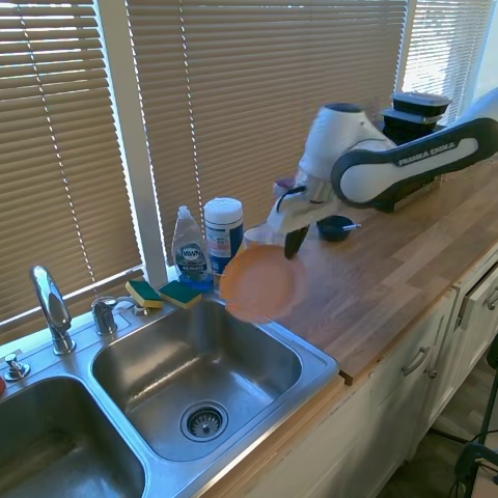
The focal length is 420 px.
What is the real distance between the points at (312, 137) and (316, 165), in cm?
5.2
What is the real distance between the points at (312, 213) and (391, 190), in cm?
22.5
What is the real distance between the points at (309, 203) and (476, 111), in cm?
33.2
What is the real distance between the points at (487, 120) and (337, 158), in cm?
24.9
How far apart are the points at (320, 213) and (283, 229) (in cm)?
11.8
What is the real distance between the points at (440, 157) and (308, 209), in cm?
28.9
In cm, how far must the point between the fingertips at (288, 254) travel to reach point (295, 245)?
4.1
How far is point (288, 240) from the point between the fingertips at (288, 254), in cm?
4.7
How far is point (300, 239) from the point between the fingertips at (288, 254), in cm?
5.3
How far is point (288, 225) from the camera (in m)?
0.831
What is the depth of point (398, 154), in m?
0.649
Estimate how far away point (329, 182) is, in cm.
79.9
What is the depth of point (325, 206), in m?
0.900
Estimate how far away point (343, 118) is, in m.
0.732
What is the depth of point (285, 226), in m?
0.824
